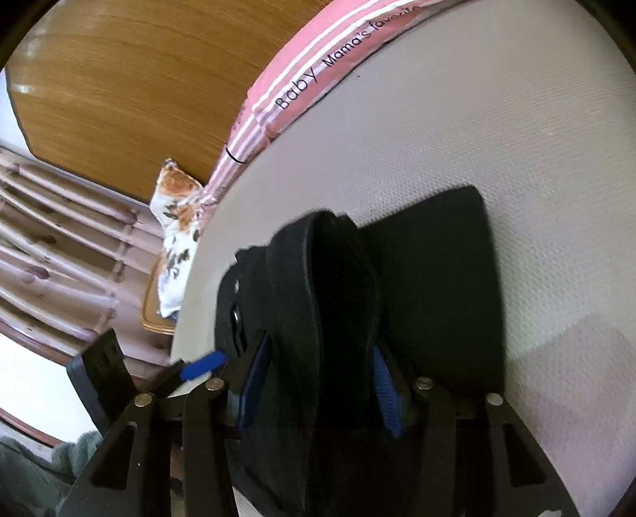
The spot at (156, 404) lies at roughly 6 cm from the camera.
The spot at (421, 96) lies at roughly 16 cm from the camera.
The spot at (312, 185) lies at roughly 24 cm from the camera.
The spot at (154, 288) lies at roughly 100 cm from the camera.
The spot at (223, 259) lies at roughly 42 cm from the camera.
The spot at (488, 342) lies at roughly 8 cm from the camera.
